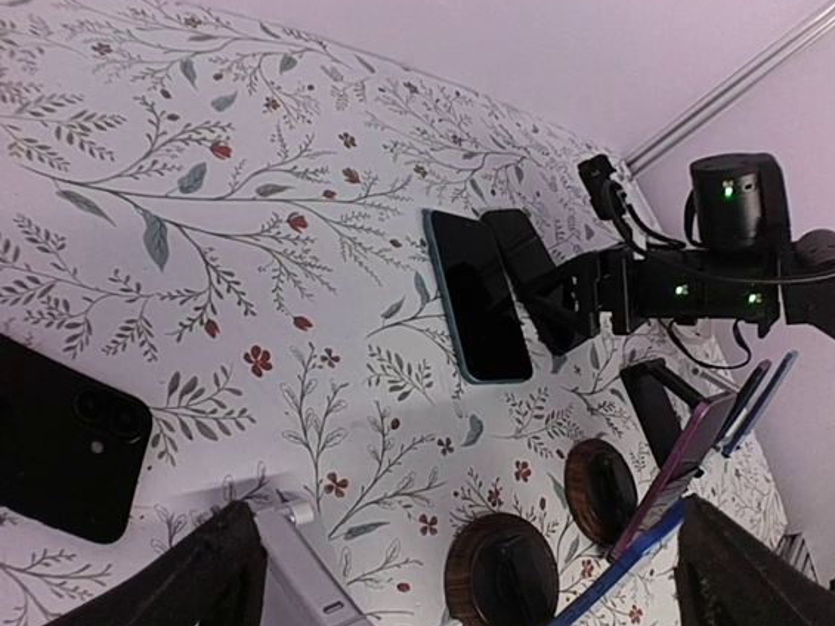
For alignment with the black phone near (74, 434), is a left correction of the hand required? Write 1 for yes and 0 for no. 1
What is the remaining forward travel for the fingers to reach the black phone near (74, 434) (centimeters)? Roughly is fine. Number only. 6
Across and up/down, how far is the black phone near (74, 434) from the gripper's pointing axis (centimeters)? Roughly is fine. left 17; down 5
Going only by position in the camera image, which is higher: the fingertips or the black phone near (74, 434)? the black phone near (74, 434)
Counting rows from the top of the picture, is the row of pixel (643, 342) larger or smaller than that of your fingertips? smaller
